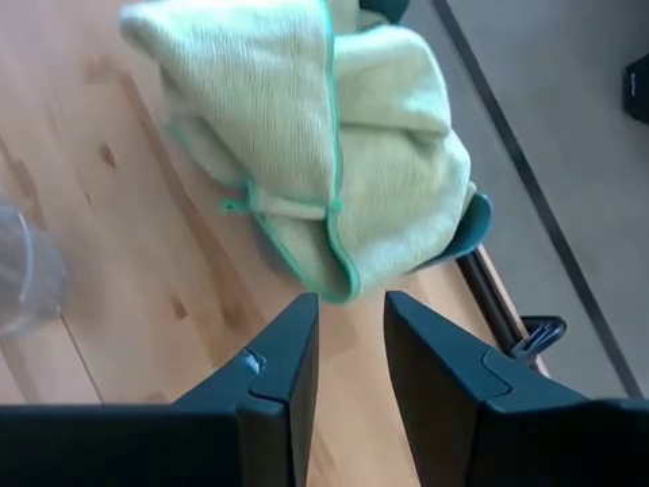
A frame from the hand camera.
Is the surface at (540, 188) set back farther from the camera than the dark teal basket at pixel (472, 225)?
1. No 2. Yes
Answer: 2.
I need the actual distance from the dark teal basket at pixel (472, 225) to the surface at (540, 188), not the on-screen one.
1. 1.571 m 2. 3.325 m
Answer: 1.
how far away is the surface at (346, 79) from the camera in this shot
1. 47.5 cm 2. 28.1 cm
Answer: 2.
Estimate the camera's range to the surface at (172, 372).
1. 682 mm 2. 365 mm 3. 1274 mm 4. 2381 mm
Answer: 2.
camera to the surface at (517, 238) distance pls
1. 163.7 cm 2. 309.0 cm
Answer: 1.
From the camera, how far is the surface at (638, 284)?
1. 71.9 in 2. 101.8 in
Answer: 1.
